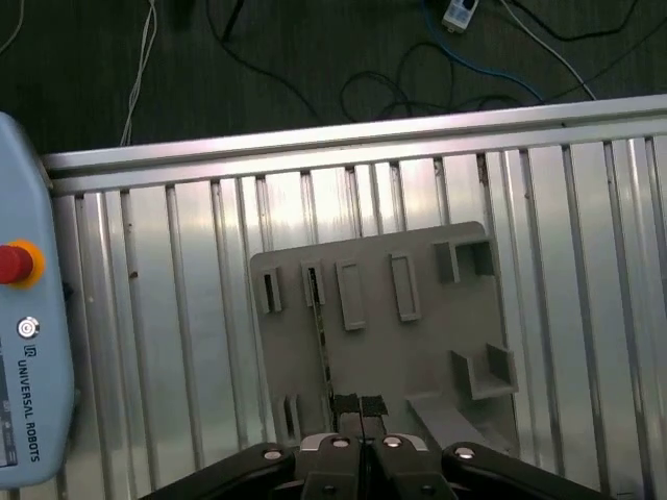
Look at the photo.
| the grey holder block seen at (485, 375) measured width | 4.9 centimetres. |
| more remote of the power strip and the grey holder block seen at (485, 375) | The power strip. |
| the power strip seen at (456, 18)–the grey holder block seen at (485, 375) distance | 119.9 centimetres. |
